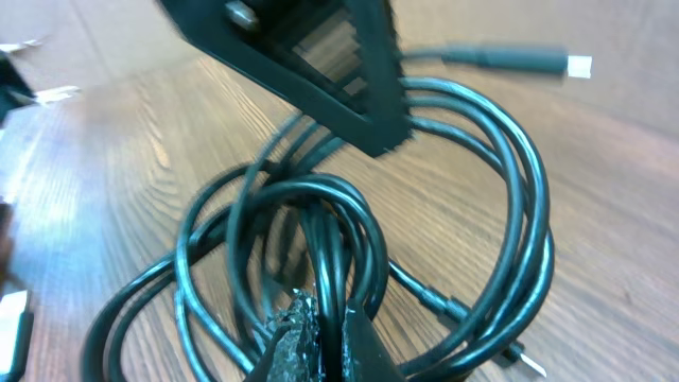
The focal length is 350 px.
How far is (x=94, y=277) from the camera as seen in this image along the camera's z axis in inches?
13.43

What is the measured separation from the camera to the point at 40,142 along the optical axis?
1.925 feet

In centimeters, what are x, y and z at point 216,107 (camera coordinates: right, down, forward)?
(-21.2, -14.4, 60.9)

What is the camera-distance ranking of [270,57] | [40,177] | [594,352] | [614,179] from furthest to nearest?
[40,177] > [614,179] > [594,352] > [270,57]

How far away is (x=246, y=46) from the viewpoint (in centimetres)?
10.7

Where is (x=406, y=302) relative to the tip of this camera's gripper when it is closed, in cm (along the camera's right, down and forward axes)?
(5.7, 5.8, 18.8)

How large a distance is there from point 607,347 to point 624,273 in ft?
0.24

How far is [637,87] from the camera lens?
0.42m

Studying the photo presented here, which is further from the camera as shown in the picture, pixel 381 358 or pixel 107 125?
pixel 107 125

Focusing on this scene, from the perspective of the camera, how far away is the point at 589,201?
344 millimetres

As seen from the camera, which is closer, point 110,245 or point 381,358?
point 381,358

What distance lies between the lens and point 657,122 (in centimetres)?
41.7

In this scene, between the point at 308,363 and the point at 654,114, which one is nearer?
the point at 308,363

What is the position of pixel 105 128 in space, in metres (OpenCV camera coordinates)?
(-0.404, -0.105, 0.597)

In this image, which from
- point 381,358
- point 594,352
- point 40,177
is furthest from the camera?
point 40,177

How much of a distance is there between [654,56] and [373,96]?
0.47 meters

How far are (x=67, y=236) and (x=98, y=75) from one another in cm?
54.0

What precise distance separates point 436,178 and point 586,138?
0.660ft

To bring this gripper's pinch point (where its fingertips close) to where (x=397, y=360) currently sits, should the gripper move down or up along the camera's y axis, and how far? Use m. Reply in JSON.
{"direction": "down", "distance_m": 0.089}

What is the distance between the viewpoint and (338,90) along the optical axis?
0.384ft

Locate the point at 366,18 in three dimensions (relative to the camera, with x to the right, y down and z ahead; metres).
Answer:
(0.009, -0.051, 0.102)

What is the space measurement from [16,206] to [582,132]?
0.74m

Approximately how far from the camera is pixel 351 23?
0.10 m

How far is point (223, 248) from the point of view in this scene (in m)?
0.35

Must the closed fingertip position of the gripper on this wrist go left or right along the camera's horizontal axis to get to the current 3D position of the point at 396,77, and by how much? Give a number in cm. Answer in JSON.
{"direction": "right", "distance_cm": 1.9}

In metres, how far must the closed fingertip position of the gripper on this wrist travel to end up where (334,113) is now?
0.06

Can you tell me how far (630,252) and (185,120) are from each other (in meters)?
0.61
